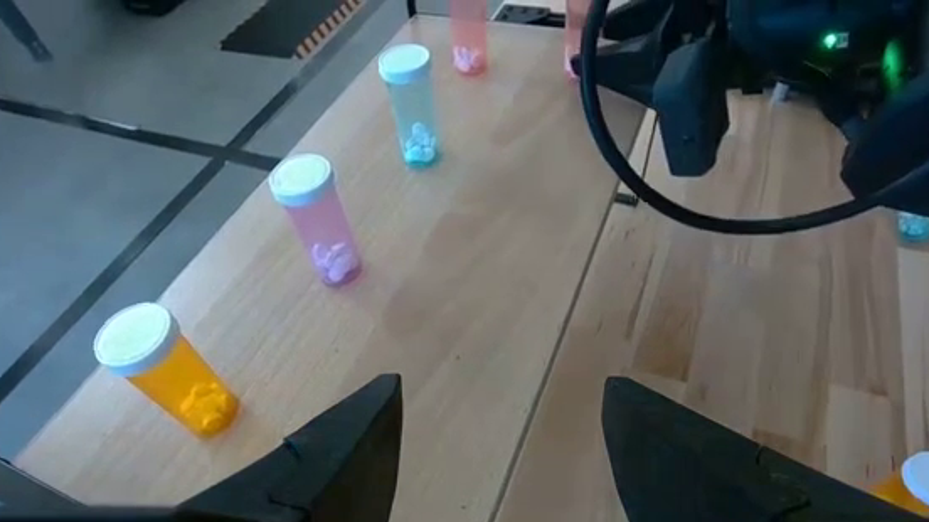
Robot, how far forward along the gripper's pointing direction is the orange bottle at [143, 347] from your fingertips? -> About 0.068 meters.
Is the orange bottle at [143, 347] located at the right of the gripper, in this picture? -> No.
